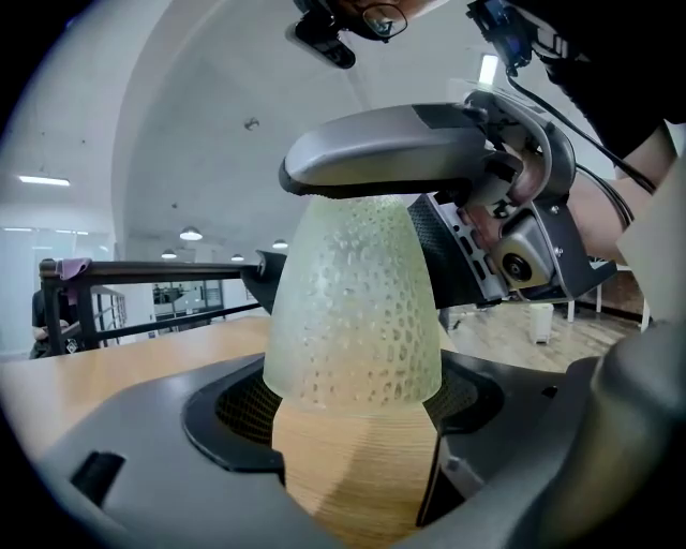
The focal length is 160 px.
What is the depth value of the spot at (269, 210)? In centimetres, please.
454 cm
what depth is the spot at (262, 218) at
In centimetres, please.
484 cm
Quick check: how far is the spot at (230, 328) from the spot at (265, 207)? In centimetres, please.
481 cm
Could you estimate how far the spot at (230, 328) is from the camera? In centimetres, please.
49 cm
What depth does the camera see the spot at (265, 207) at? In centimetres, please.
430 cm
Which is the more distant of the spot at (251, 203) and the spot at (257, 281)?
the spot at (251, 203)
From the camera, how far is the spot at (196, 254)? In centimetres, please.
444 cm
